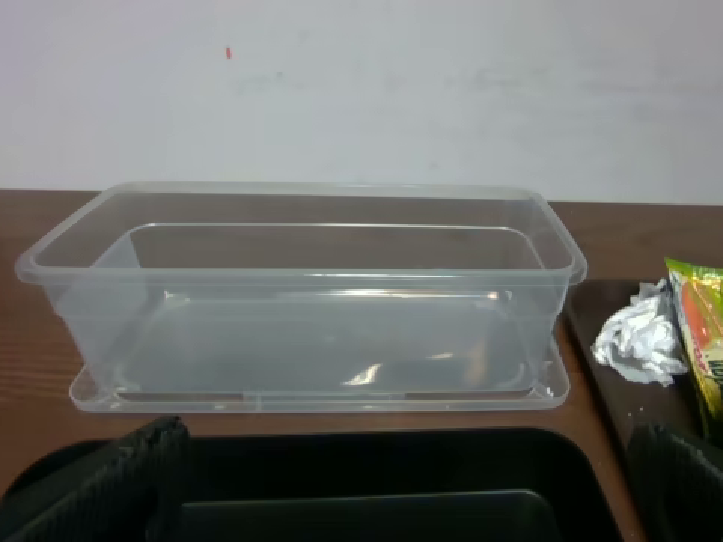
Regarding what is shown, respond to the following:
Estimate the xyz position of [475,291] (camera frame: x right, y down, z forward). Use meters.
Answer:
(0.065, 0.012, 0.272)

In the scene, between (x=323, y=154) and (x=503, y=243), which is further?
(x=323, y=154)

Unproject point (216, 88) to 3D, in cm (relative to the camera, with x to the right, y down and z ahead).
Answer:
(-16.4, -20.9, 57.7)

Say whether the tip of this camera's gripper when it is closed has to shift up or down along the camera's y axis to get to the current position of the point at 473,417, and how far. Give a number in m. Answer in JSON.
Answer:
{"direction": "down", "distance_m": 0.060}

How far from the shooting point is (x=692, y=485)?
7.2 cm

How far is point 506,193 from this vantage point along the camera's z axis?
36.2 cm

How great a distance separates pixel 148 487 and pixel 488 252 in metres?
0.338

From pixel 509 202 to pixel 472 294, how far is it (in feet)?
0.390

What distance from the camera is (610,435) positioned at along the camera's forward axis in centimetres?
28.5

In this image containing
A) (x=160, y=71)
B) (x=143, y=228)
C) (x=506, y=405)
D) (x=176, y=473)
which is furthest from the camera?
(x=160, y=71)

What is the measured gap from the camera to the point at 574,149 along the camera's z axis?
0.571 meters

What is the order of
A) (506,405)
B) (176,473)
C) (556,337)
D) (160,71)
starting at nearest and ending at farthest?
(176,473)
(506,405)
(556,337)
(160,71)

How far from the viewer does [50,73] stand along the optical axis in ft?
1.929

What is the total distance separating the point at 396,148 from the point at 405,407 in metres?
0.363

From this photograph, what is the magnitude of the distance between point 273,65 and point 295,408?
0.401 meters

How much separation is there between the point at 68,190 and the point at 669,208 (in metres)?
0.755

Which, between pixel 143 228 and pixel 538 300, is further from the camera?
pixel 143 228

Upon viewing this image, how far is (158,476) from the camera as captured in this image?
96mm

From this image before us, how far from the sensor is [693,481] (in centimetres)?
7.2

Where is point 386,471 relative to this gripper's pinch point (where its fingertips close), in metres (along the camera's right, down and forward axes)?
(0.005, 0.073, 0.165)

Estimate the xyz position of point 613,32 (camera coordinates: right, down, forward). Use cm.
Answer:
(27.4, -26.0, 50.3)

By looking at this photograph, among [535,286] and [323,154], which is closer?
[535,286]

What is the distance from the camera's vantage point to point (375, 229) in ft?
1.295

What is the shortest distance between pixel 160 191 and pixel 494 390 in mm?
285

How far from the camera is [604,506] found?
0.676ft

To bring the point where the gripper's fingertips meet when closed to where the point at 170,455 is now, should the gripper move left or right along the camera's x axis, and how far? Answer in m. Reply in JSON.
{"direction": "left", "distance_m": 0.046}

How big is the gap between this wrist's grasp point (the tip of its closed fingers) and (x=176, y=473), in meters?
0.047
